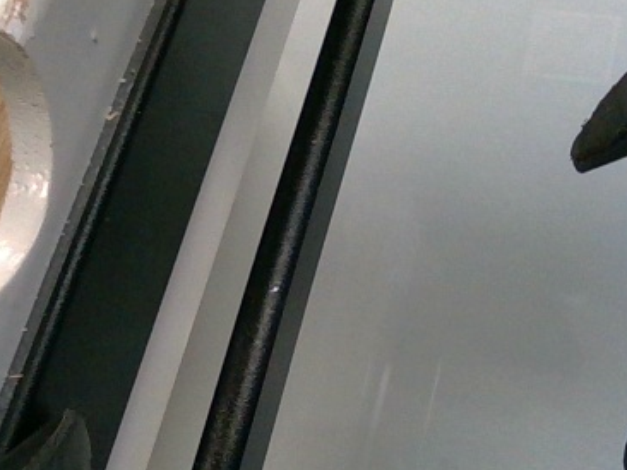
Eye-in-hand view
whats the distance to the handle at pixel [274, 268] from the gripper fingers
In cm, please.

2.7 cm

